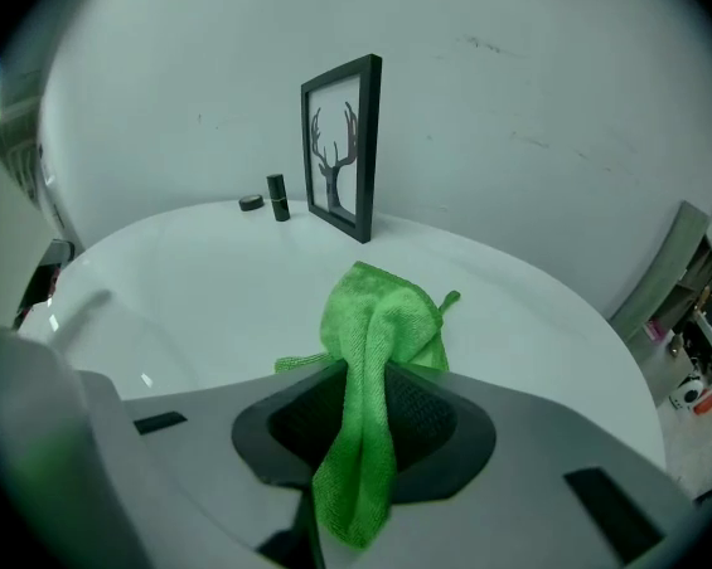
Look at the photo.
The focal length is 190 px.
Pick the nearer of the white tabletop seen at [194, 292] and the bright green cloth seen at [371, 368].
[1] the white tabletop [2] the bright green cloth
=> [2]
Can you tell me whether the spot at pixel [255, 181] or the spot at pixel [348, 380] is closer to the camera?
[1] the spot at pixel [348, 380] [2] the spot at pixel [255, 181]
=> [1]
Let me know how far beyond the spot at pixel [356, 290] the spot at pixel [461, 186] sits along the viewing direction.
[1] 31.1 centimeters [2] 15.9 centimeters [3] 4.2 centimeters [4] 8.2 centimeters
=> [2]
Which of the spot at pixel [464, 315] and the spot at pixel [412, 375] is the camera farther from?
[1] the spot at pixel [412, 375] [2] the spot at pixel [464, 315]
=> [2]
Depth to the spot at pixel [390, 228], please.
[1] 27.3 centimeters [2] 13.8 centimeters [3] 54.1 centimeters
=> [1]
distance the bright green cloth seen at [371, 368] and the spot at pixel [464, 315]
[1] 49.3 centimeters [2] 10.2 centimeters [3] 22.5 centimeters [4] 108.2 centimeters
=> [2]
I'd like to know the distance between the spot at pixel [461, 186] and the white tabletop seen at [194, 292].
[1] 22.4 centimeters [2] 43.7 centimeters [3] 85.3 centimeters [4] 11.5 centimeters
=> [2]
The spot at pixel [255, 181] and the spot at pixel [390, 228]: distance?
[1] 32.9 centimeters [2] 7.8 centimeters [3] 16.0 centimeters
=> [1]
